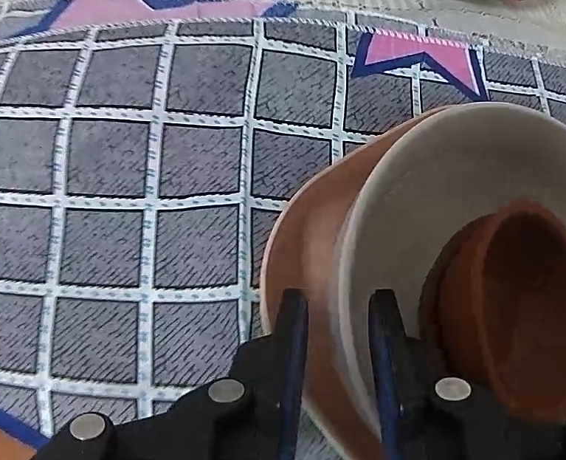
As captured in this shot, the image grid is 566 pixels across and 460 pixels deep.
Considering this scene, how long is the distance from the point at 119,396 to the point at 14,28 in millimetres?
199

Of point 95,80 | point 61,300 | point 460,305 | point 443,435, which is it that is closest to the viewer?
point 443,435

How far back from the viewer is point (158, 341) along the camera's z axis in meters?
0.169

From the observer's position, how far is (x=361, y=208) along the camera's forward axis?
0.356 ft

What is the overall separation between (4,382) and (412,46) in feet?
0.829

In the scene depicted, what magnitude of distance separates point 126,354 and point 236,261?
2.29 inches

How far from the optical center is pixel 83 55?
0.194 metres

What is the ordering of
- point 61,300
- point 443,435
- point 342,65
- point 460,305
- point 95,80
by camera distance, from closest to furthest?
point 443,435
point 460,305
point 61,300
point 95,80
point 342,65

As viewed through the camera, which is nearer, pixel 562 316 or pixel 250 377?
pixel 250 377

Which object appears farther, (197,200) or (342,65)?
(342,65)

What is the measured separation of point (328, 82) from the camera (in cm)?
20.8

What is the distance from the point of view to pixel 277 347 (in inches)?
3.83

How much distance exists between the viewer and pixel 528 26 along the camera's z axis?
0.816ft

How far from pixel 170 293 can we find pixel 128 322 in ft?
0.069

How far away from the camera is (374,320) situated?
0.102 meters

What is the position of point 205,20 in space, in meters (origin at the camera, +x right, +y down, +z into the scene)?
(-0.041, -0.102, 0.206)

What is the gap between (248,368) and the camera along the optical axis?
92 mm

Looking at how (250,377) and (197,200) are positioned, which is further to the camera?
(197,200)

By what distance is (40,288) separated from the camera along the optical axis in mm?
169

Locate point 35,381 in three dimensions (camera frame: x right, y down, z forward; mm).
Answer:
(-100, 62, 156)

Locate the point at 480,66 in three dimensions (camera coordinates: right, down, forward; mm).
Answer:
(110, -91, 225)

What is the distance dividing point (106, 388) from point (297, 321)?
0.322 feet

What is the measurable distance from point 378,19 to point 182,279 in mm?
166
